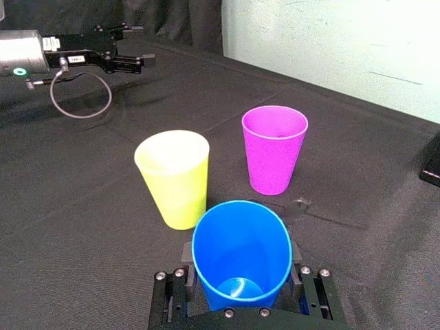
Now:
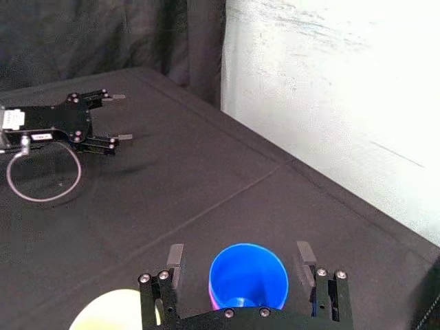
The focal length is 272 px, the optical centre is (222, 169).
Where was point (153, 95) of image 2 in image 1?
[161, 52]
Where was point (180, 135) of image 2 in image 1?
[192, 75]
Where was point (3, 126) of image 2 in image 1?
[43, 48]
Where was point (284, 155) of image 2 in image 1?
[290, 79]
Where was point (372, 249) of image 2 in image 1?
[380, 130]
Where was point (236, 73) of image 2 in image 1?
[235, 36]
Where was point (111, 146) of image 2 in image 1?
[138, 62]
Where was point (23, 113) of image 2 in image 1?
[58, 40]
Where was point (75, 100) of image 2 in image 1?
[101, 30]
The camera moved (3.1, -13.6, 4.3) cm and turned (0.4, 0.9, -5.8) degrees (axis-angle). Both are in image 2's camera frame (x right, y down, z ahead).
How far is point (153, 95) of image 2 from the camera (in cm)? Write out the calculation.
Same point in image 1: (161, 52)
Lens distortion: small
With the camera's turn undone = (161, 52) rotated by (-0.4, -0.9, 5.8) degrees = (169, 48)
Shift in y = 48 - 95 = -47 px
Pixels from centre = 48 - 169 = -121 px
Depth = (focal length · move down - pixels from centre · move ahead) / shift = (272 · (-13.6) - (-121) · 4.3) / (-47) = (-3699.2 - (-520.3)) / (-47) = -3178.9 / (-47) = 67.6 cm
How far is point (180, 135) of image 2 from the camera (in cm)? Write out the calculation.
Same point in image 1: (192, 75)
Lens distortion: small
With the camera's turn undone = (192, 75) rotated by (-0.4, -0.9, 5.8) degrees = (197, 74)
Shift in y = 74 - 135 = -61 px
Pixels from centre = 74 - 169 = -95 px
Depth = (focal length · move down - pixels from centre · move ahead) / shift = (272 · (-13.6) - (-95) · 4.3) / (-61) = (-3699.2 - (-408.5)) / (-61) = -3290.7 / (-61) = 53.9 cm
